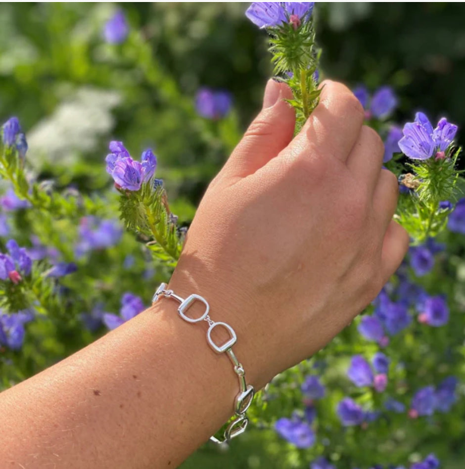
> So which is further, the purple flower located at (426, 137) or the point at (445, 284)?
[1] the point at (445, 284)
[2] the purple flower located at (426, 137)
[1]
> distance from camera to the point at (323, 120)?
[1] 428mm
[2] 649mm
[1]
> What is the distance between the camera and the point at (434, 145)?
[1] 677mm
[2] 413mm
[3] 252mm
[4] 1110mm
[2]
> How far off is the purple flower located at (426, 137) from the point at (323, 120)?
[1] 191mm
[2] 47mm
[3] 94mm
[2]
